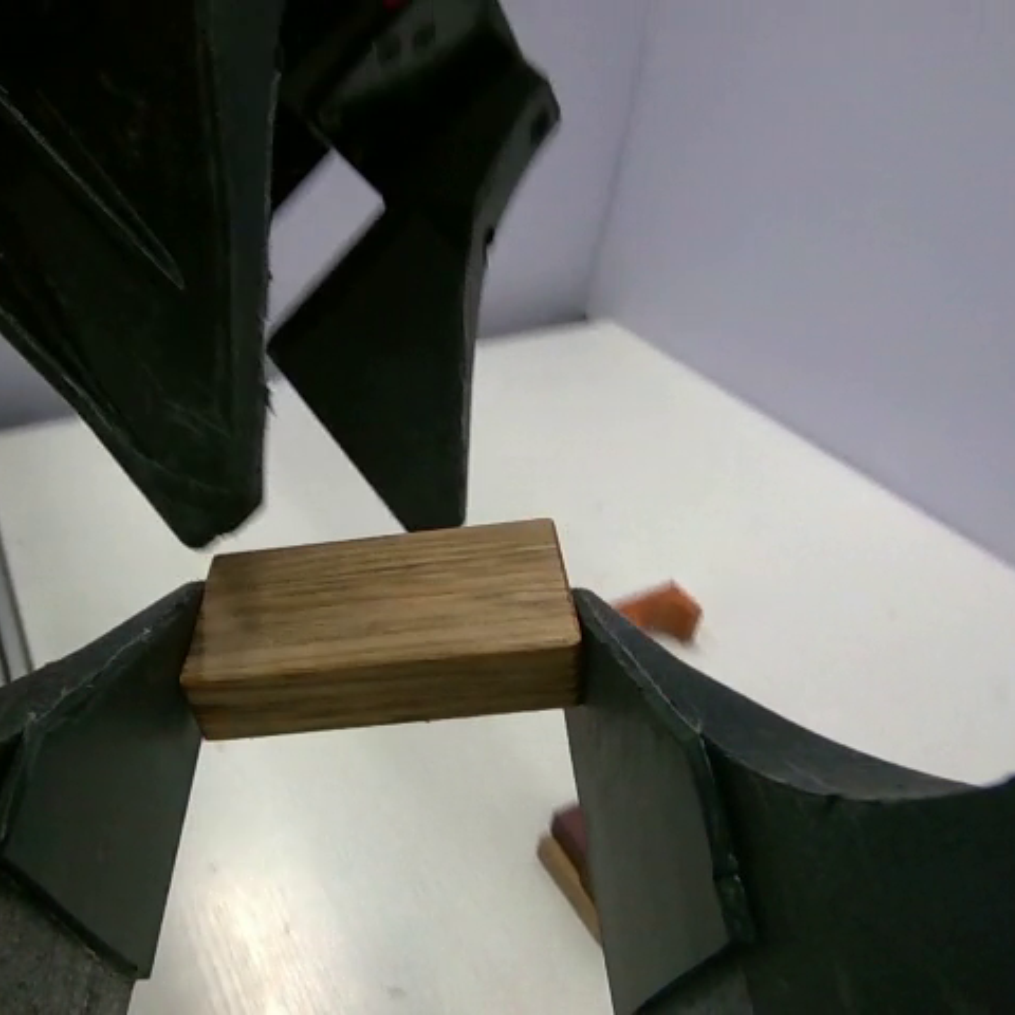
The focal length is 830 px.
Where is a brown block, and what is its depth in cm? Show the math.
Position in the image: (453, 622)
Opposite edges: (369, 541), (386, 722)
Size in pixels = √((386 − 369)² + (722 − 541)²) = 182 px
Actual size ≈ 2.9 cm
Depth = focal length × actual size / size in pixels = 830 × 2.9 / 182 = 13.2 cm
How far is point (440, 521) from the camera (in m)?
0.185
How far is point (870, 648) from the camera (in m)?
0.571
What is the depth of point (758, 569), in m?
0.631
